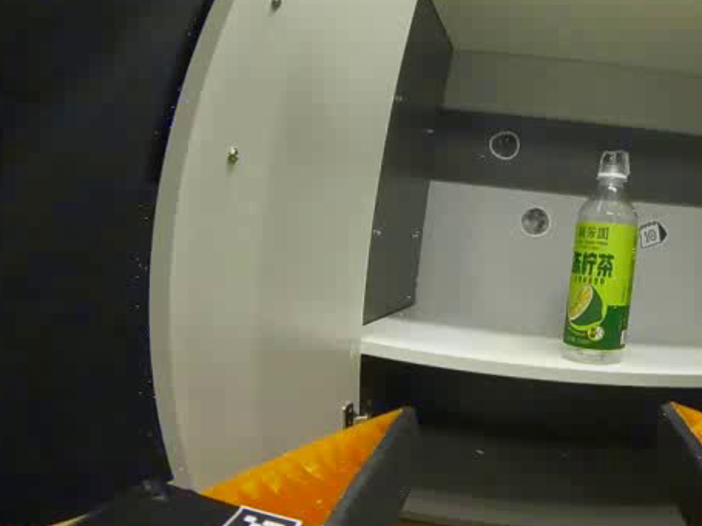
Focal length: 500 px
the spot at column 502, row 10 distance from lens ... 19.3 inches
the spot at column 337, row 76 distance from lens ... 12.8 inches
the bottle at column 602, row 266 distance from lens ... 15.4 inches
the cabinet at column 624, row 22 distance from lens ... 17.3 inches
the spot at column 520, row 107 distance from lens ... 24.1 inches
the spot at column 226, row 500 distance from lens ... 4.2 inches
